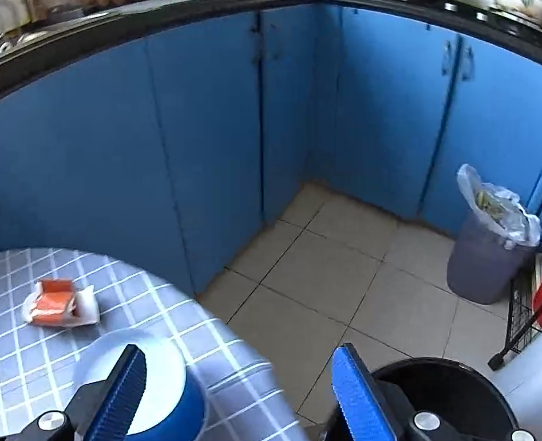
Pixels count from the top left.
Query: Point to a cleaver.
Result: This photo doesn't show any cleaver.
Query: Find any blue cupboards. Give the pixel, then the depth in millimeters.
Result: (102, 157), 526 mm
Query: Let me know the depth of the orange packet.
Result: 227 mm
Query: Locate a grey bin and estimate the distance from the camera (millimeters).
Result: (488, 256), 881 mm
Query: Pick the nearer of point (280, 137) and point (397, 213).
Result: point (280, 137)
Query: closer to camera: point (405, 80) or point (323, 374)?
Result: point (323, 374)
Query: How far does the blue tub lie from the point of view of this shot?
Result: 163 mm
